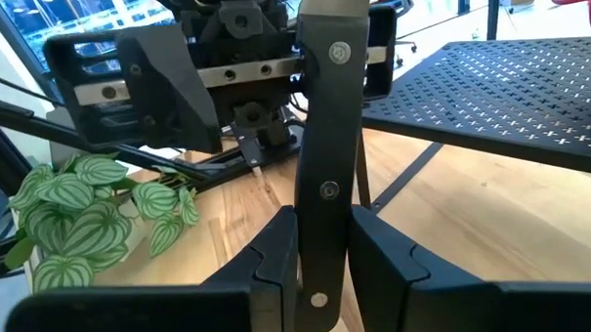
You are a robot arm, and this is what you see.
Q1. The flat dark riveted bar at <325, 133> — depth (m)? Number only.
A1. 0.092

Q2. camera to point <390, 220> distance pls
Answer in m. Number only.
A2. 0.371

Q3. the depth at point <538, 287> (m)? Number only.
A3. 0.035

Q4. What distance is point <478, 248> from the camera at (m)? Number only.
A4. 0.309

